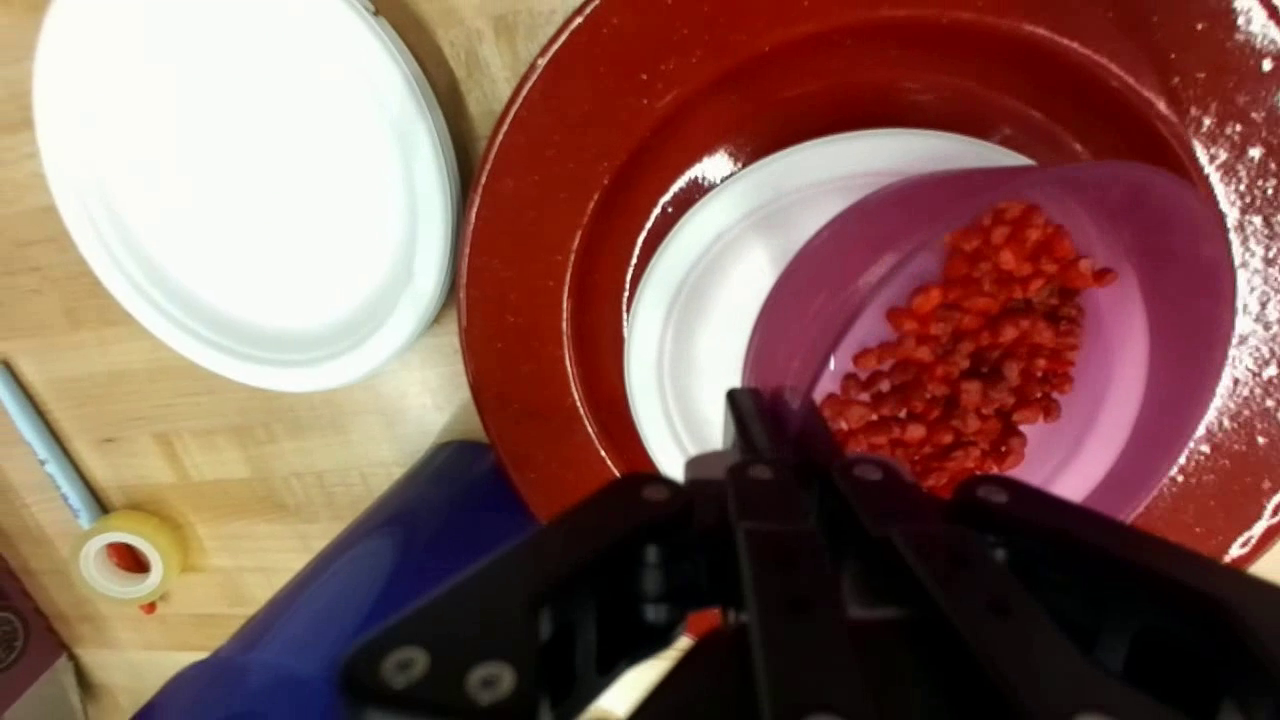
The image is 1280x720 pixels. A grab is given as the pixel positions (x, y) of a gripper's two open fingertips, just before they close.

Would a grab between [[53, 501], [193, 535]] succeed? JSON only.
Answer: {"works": false, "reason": "slips"}

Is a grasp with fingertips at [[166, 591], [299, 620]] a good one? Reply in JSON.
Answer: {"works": false, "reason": "finger_hits_object"}

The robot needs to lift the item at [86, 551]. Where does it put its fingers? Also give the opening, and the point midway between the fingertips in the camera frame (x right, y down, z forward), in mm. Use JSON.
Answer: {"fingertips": [[49, 523], [216, 585]], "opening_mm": 85, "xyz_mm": [-244, 93, 352]}

